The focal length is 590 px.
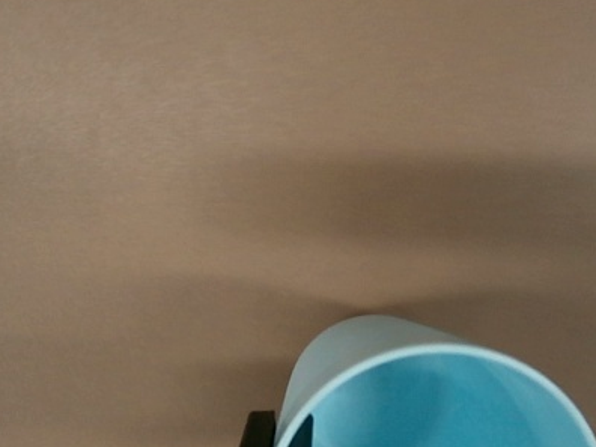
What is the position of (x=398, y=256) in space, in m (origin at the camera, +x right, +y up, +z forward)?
(0.036, -0.012, 0.209)

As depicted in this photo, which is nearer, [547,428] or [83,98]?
[547,428]

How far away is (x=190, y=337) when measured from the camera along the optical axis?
0.213m

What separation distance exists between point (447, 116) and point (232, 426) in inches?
5.43

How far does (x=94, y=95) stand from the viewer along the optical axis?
0.204 m

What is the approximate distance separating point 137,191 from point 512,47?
0.457 ft

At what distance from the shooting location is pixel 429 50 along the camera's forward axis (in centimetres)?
20.1

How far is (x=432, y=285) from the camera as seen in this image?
0.210 metres

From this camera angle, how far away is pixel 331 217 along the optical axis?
20.8cm

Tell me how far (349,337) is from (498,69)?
10.5cm

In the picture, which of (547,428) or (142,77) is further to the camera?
(142,77)

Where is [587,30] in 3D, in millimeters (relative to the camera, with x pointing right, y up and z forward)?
(99, 66, 199)

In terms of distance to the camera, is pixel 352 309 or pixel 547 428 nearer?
pixel 547 428

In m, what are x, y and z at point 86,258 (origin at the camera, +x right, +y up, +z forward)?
(-0.076, -0.013, 0.211)

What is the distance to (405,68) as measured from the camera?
202 mm

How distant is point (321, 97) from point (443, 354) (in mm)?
100

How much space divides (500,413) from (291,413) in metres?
0.078

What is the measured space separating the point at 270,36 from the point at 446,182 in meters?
0.079

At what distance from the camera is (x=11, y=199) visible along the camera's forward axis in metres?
0.209

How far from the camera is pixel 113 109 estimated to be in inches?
8.06

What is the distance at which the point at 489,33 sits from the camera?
200 mm
